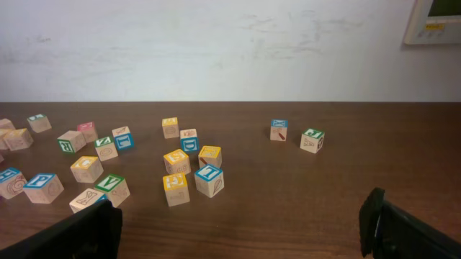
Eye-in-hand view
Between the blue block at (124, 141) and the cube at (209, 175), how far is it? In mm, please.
212mm
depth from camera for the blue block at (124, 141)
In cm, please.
44.3cm
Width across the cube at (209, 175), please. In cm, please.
4.6cm
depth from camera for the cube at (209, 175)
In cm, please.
32.5cm
